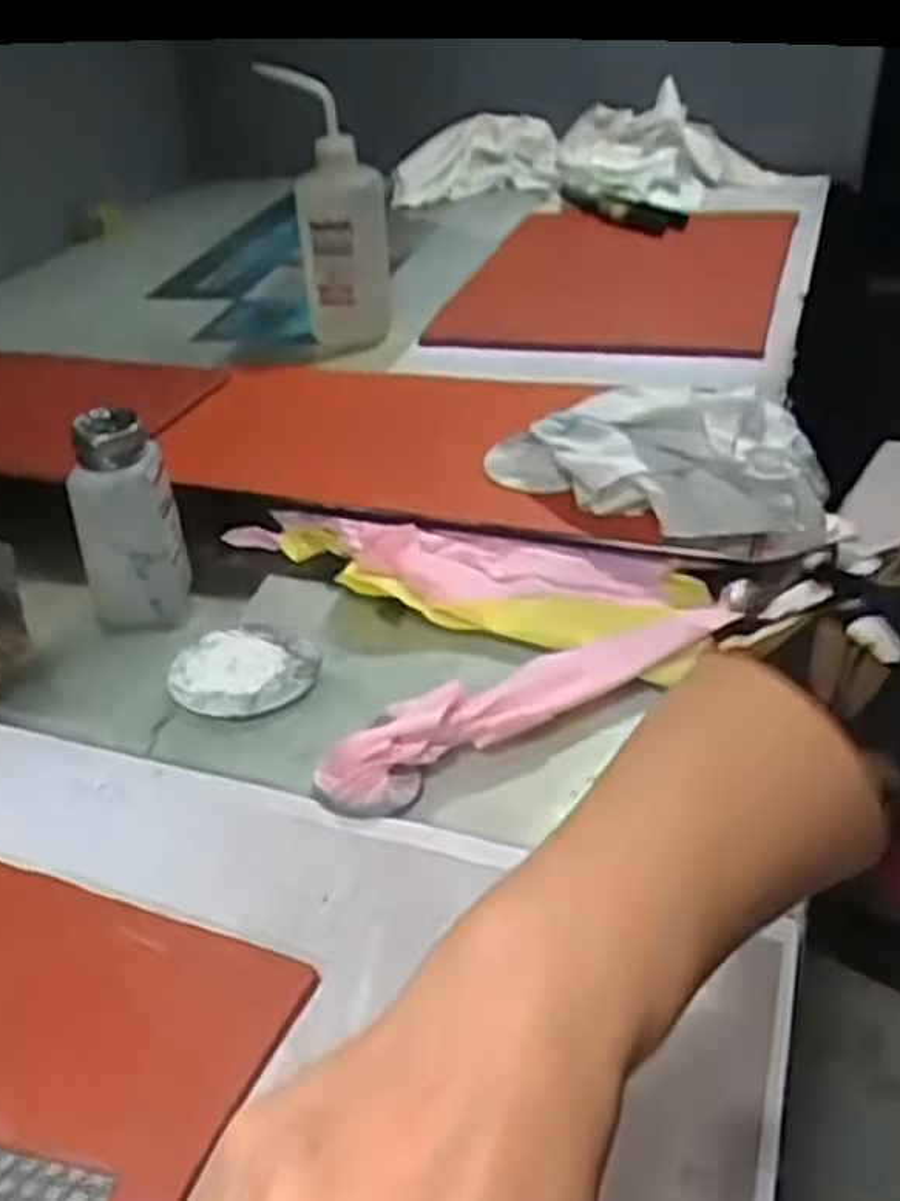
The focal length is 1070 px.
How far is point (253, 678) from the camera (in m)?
0.601
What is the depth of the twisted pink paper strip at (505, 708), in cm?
54.1
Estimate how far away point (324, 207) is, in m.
0.859
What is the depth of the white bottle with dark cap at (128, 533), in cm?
63.1
